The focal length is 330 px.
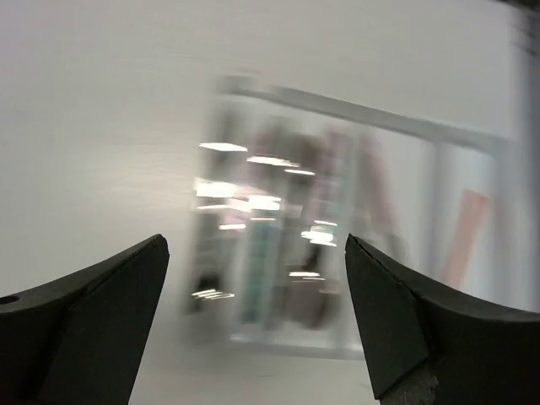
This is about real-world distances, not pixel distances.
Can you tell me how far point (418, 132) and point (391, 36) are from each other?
0.418 feet

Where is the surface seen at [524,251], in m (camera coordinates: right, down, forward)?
(0.347, 0.061, 0.446)

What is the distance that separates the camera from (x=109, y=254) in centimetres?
31.1

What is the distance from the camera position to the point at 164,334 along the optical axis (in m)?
0.317

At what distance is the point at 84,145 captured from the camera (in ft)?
1.029

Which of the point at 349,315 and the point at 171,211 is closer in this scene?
the point at 171,211

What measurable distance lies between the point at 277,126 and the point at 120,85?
6.44 inches

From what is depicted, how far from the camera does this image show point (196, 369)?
32.1 centimetres

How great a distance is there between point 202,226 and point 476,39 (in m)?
0.447

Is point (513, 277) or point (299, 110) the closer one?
point (299, 110)

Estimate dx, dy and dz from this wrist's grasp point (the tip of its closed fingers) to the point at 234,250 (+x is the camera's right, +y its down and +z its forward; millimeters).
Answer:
(-29, 27, 187)

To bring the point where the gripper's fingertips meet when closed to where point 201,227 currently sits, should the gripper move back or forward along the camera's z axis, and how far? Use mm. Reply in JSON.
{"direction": "forward", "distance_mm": 180}

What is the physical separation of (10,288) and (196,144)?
21.1 centimetres

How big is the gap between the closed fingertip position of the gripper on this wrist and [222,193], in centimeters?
19.5

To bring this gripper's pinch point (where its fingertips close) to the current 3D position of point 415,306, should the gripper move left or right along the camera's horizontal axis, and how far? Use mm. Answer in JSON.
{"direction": "right", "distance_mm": 41}

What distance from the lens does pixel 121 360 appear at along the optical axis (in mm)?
103

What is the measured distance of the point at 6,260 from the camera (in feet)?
0.950

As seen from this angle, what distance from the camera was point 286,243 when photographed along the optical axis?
13.73 inches

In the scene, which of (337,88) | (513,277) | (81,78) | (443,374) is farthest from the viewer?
(513,277)

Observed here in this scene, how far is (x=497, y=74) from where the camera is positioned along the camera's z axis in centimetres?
45.4

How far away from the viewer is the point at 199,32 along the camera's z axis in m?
0.351

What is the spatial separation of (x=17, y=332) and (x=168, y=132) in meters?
0.297

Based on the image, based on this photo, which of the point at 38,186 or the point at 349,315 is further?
the point at 349,315

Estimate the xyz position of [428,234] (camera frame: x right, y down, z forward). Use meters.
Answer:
(0.191, 0.032, 0.398)

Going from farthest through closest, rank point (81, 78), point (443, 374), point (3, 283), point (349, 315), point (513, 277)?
point (513, 277)
point (349, 315)
point (81, 78)
point (3, 283)
point (443, 374)

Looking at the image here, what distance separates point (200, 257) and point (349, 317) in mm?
175

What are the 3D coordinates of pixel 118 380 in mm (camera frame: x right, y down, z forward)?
(-47, 54, 102)
